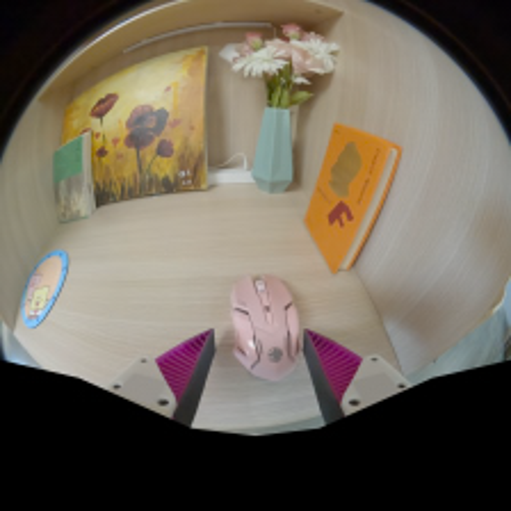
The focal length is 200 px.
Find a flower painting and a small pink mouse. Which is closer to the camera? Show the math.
Flower painting: pixel (147, 124), depth ≈ 33.4 cm
Small pink mouse: pixel (265, 315), depth ≈ 17.7 cm
Compare the depths: 17.7 < 33.4
Closer: small pink mouse
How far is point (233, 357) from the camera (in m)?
0.18
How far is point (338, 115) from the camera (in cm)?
25.8
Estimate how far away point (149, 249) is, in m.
0.29
